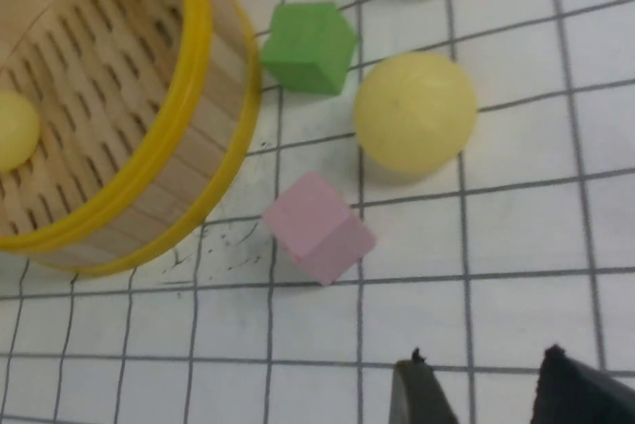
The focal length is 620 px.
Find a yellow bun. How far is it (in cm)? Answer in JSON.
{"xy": [415, 106], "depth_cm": 26.6}
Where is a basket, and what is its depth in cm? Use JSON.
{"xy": [134, 70], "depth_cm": 38.6}
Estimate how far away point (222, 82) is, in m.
0.328
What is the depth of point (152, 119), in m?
0.363
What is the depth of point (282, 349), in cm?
30.7
